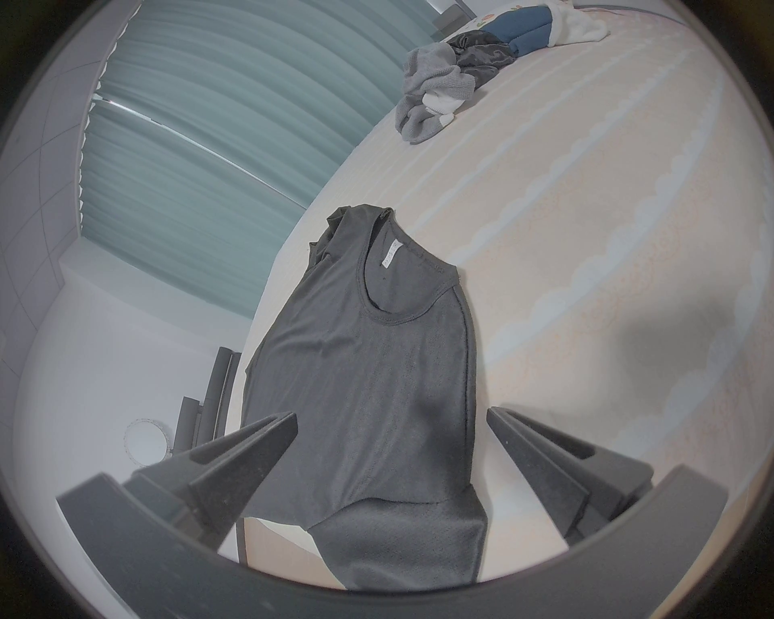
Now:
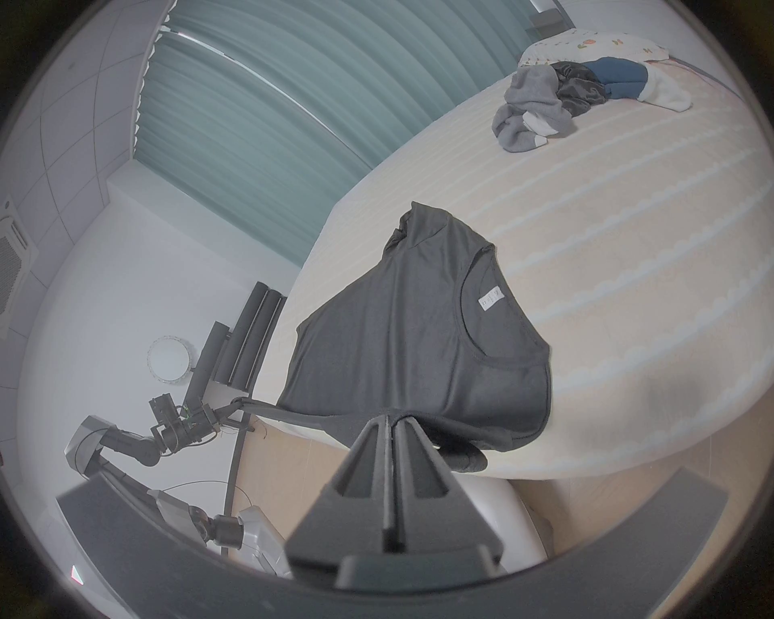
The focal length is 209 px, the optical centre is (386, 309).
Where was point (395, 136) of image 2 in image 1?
[322, 170]
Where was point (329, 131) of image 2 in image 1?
[258, 179]
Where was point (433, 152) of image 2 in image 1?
[350, 175]
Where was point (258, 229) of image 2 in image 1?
[210, 292]
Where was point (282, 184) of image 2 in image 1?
[223, 242]
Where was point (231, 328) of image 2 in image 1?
[201, 401]
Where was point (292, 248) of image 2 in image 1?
[245, 304]
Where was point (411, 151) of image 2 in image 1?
[334, 181]
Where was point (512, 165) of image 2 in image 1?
[419, 155]
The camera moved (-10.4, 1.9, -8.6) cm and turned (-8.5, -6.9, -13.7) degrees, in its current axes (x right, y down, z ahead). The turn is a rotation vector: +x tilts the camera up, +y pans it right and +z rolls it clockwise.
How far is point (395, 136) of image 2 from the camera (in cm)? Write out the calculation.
Same point in image 1: (322, 170)
Lens distortion: too large to triangulate
Estimated depth ~ 126.4 cm
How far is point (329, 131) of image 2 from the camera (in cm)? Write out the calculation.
Same point in image 1: (258, 179)
Lens distortion: too large to triangulate
Estimated depth ~ 127.8 cm
